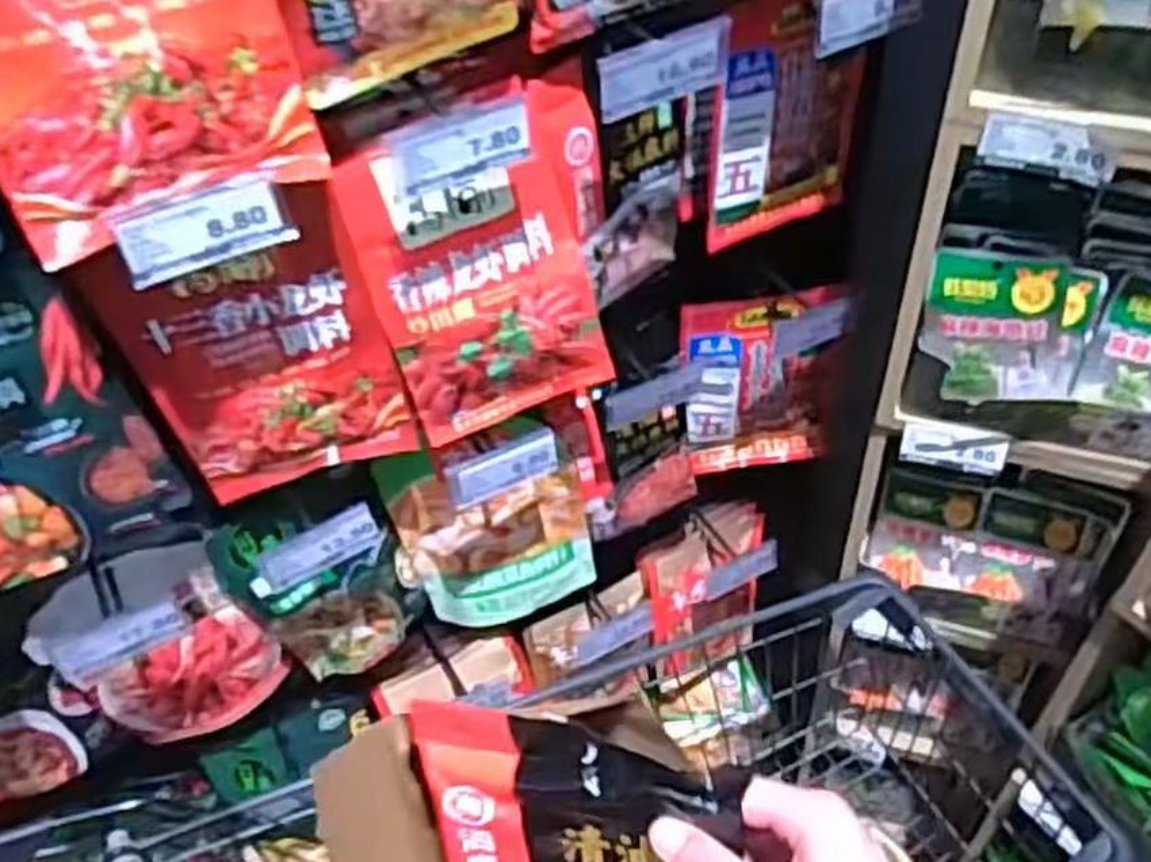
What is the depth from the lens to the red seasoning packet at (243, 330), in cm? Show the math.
Edge pixels: (278, 188), (376, 459)
Real size across the line of sight ≈ 21.6 cm
Size in pixels = √((376 - 278)² + (459 - 188)²) = 288 px
Focal length ≈ 1040 px
Distance = focal length · real size / size in pixels = 1040 · 21.6 / 288 = 78.0 cm
